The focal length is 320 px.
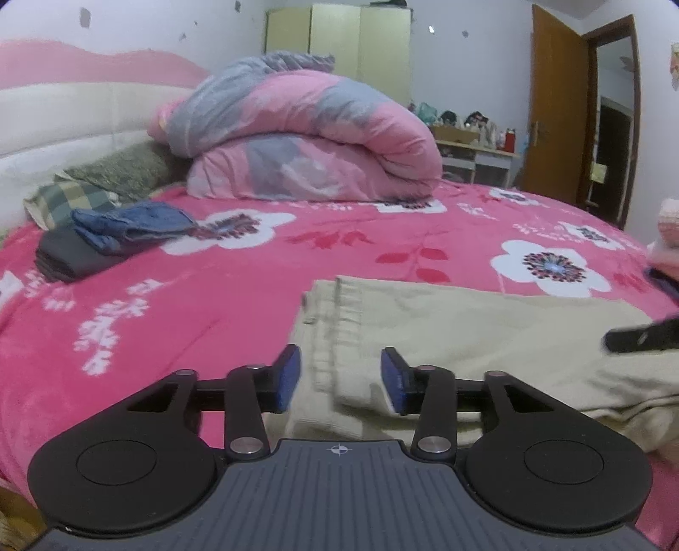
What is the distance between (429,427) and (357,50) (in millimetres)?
2395

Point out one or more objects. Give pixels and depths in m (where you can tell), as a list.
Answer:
- dark folded garment (68, 259): 0.319 m
- rolled pink-and-grey quilt (306, 136): 0.730 m
- wooden door (556, 102): 1.778 m
- checked pillow (64, 199)
- white headboard (64, 110)
- pink flowered bedspread (170, 297): 0.321 m

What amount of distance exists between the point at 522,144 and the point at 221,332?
250.8cm

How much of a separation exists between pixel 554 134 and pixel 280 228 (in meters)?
2.461

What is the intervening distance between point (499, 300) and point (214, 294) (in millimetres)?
304

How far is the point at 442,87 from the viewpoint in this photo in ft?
6.948

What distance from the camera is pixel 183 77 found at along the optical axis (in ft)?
3.592

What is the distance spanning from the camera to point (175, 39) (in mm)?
997

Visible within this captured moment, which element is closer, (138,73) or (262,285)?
(262,285)

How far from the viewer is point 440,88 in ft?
6.963

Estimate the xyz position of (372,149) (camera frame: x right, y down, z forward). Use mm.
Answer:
(80, -321, 741)

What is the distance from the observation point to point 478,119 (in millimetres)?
2133

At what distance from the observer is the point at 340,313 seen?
9.77 inches

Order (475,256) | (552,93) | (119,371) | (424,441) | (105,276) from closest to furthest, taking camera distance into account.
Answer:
(424,441) → (119,371) → (105,276) → (475,256) → (552,93)

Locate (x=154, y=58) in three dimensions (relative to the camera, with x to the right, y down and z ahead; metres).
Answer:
(-0.764, -0.905, 0.896)

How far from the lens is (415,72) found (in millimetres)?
2107

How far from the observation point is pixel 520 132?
193.3 centimetres

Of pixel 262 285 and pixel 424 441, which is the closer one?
pixel 424 441
